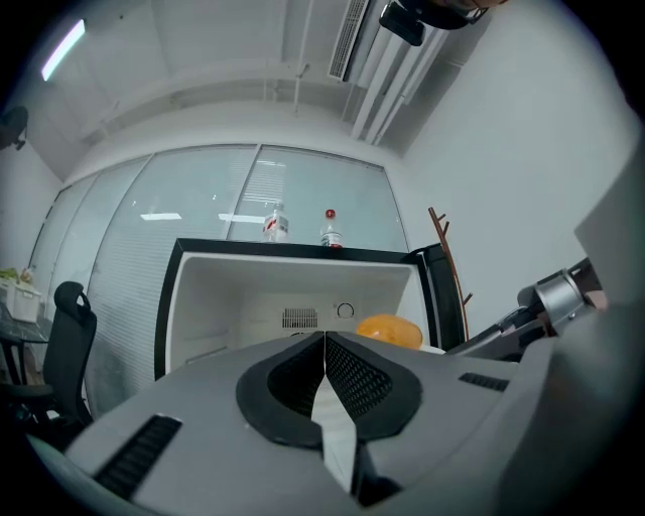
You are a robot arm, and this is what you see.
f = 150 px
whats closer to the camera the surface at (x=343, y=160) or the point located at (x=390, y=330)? point located at (x=390, y=330)
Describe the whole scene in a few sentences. A wide-angle view looks past a grey and black gripper towards an open, white-lined, box-like appliance with a black frame, with a rounded orange-yellow object near its right side. Two clear bottles stand on top of the appliance, and a black office chair is off to the left. Behind it are large glass panels, white walls and a white ceiling with a strip light.
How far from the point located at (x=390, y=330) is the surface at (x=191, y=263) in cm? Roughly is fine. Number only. 28
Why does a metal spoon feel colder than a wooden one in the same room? Metal conducts heat away from your hand faster than wood does.
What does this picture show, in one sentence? It shows a robot gripper in front of an open white-lined appliance with two bottles on top, in a bright room with glass panels.
